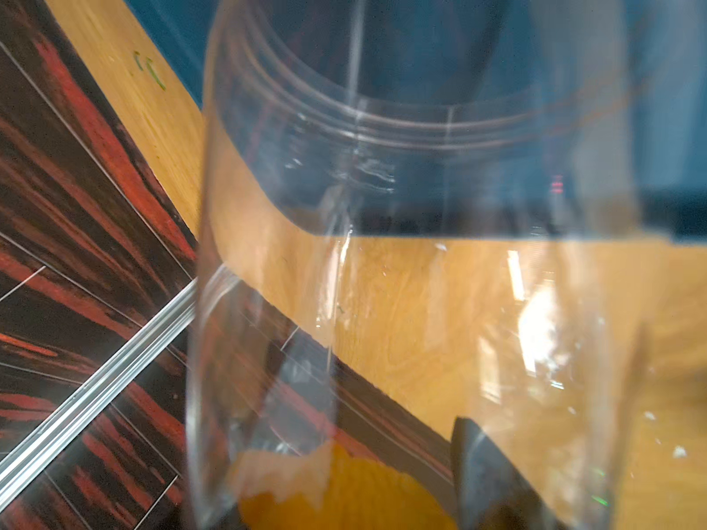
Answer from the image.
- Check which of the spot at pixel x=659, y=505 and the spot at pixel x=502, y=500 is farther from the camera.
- The spot at pixel x=659, y=505 is more distant.
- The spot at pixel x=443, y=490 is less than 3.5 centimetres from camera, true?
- No.
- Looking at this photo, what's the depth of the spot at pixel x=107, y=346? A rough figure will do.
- 48 centimetres.
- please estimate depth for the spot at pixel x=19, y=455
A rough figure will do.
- About 43 centimetres.
